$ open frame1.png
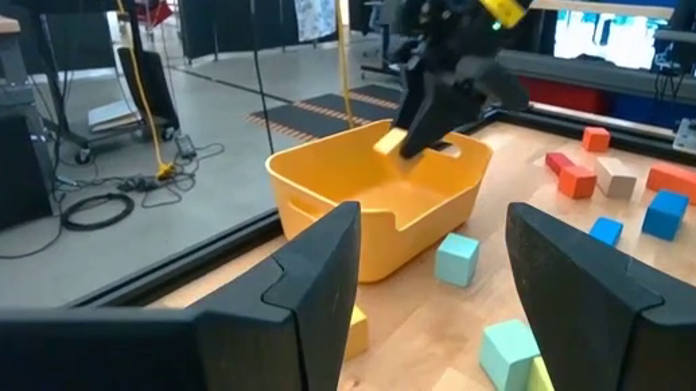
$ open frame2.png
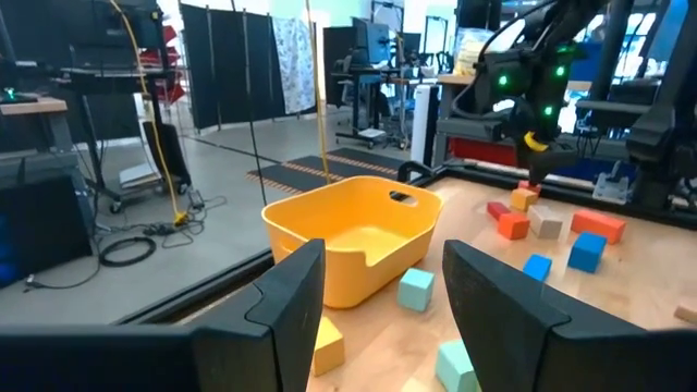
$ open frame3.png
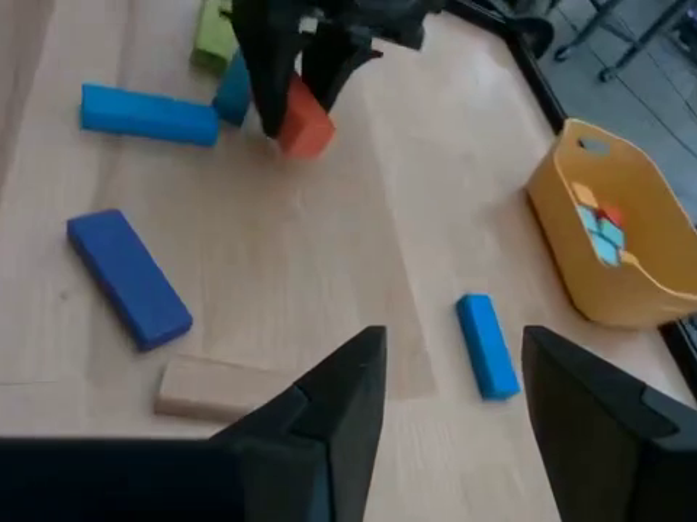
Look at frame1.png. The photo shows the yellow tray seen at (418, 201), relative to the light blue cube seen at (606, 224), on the left.
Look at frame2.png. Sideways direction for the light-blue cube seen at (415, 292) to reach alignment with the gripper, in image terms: left.
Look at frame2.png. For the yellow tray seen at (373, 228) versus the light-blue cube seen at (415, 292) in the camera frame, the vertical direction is up.
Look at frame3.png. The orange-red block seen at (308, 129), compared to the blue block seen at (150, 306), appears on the right side in the image.
